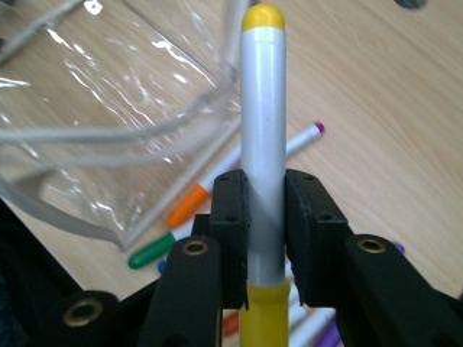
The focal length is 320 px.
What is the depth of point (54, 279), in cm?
33.1
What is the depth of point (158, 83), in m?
0.345
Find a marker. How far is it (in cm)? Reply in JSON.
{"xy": [200, 191], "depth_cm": 30.1}
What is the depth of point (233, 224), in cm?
7.6
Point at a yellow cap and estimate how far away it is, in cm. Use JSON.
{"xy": [264, 15], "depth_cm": 10.0}
